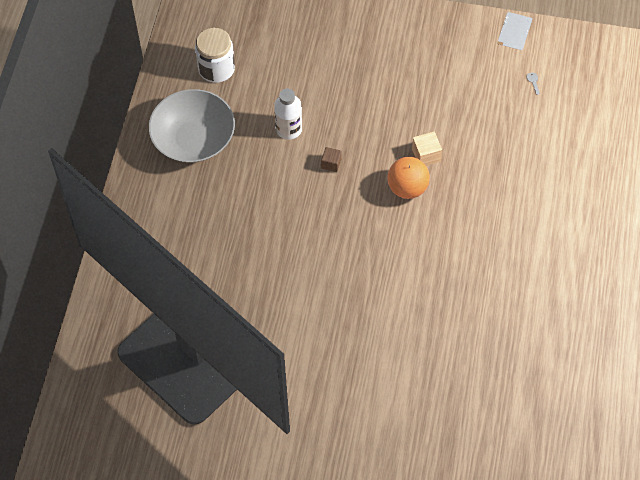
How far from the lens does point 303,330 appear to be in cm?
272.4

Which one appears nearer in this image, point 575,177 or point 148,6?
point 575,177

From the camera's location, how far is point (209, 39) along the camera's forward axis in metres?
2.924

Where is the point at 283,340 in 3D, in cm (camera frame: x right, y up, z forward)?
(-6.8, -18.6, 271.5)

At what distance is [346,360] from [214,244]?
34.9cm

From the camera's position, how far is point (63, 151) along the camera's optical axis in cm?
298.6

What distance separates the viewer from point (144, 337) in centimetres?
271.0

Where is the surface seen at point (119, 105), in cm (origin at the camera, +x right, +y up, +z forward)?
(-46.1, 30.9, 337.3)

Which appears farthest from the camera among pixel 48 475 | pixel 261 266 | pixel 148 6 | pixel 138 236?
pixel 148 6

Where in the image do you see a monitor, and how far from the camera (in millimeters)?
(181,309), 2459 millimeters

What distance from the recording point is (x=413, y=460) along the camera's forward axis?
2602 mm

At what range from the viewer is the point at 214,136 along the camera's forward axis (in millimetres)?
2923

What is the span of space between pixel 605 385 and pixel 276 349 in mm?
738

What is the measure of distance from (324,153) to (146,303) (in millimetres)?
497

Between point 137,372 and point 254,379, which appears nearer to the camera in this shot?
point 254,379

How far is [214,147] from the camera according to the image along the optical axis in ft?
9.533

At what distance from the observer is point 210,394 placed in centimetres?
265.5

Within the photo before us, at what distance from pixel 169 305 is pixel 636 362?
86.5cm
